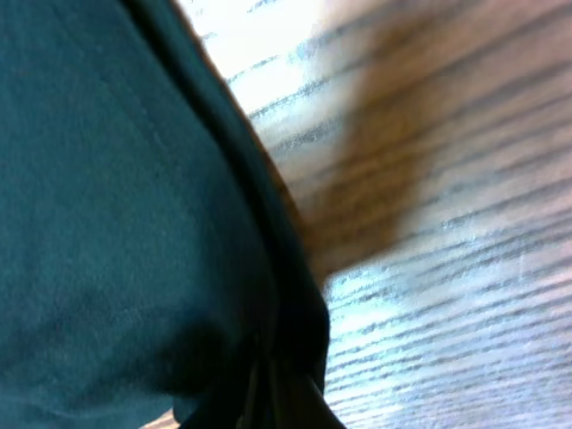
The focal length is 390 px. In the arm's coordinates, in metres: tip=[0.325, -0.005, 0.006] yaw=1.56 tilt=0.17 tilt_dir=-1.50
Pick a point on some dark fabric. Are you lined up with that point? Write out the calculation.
Dark fabric: pixel (94, 262)
Where the gripper would land: (269, 322)
Offset right in the image ≈ -0.048 m
Offset up in the image ≈ 0.014 m
Image right, in the arm's axes = (cos(yaw), sin(yaw)) = (cos(1.56), sin(1.56)) = (0.011, 1.000)
Image up, in the arm's axes = (-sin(yaw), cos(yaw)) = (-1.000, 0.011)
Move = offset right × image right + offset up × image up = -0.048 × (0.011, 1.000) + 0.014 × (-1.000, 0.011) = (-0.015, -0.048) m
Target = tip + move = (0.325, -0.005) + (-0.015, -0.048) = (0.310, -0.053) m
Distance to move = √((-0.015)² + (-0.048)²) = 0.050 m
Lined up (within 0.02 m)? 0.050 ≥ 0.02, so no
